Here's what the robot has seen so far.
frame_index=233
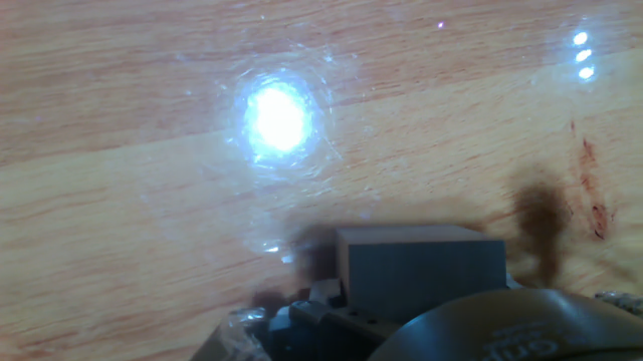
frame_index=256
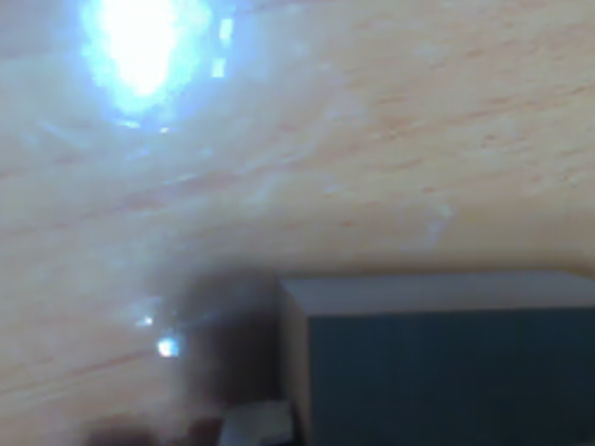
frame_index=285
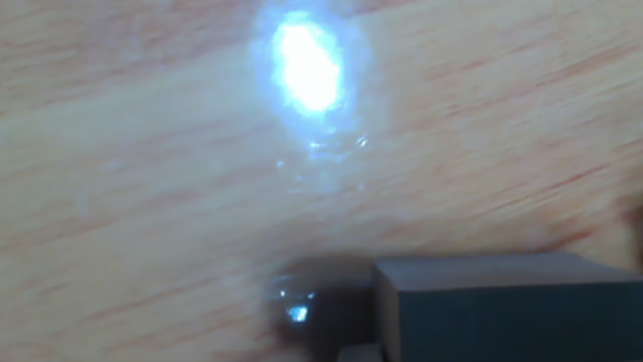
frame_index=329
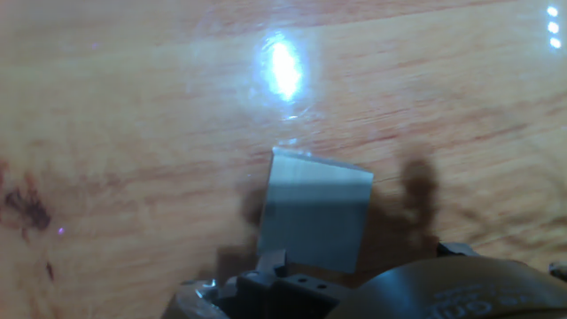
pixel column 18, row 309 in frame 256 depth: 224 mm
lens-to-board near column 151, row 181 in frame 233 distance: 217 mm
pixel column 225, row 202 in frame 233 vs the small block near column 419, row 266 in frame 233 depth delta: 60 mm
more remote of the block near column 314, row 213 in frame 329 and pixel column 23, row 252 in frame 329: pixel column 23, row 252 in frame 329
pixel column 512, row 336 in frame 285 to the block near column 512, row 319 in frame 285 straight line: 4 mm
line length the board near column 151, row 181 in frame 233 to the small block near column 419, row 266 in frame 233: 133 mm
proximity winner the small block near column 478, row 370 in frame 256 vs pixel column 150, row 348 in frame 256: the small block near column 478, row 370 in frame 256
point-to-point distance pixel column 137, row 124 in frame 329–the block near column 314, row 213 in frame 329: 140 mm
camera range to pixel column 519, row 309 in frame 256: 161 mm
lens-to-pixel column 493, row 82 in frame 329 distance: 289 mm
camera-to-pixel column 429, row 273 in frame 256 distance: 231 mm
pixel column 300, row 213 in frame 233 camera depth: 222 mm
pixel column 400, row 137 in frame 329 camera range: 288 mm
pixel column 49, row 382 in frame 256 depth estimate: 225 mm
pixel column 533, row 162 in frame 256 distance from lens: 233 mm
